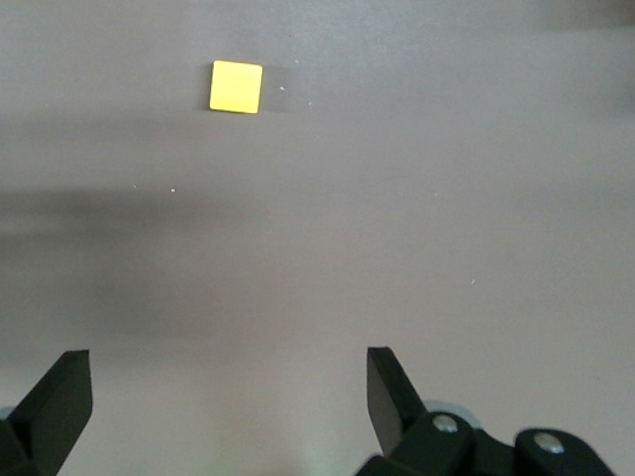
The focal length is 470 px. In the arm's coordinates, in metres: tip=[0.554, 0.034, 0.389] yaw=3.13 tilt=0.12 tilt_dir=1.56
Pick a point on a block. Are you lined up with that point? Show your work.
Block: at (236, 89)
Spot straight below the gripper: (247, 159)
Offset right in the image ≈ -0.009 m
Offset up in the image ≈ 0.082 m
Image right, in the arm's axes = (cos(yaw), sin(yaw)) = (cos(3.13), sin(3.13)) = (-1.000, 0.012)
Image up, in the arm's axes = (-sin(yaw), cos(yaw)) = (-0.012, -1.000)
Move = offset right · image right + offset up · image up = -0.009 · (-1.000, 0.012) + 0.082 · (-0.012, -1.000) = (0.008, -0.082) m
New position = tip + move = (0.554, 0.034) + (0.008, -0.082) = (0.562, -0.048) m
Distance to move = √(0.008² + (-0.082)²) = 0.082 m
Lined up (within 0.02 m)? 0.082 ≥ 0.02, so no
